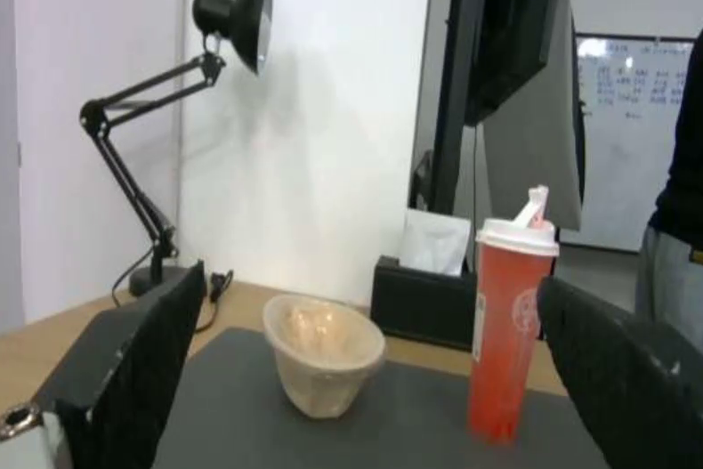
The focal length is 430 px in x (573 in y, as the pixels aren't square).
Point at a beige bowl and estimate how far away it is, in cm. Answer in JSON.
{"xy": [326, 375], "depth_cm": 44.4}
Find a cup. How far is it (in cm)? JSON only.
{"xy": [515, 252], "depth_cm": 45.1}
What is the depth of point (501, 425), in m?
0.49
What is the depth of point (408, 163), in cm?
90.8
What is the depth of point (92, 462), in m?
0.08
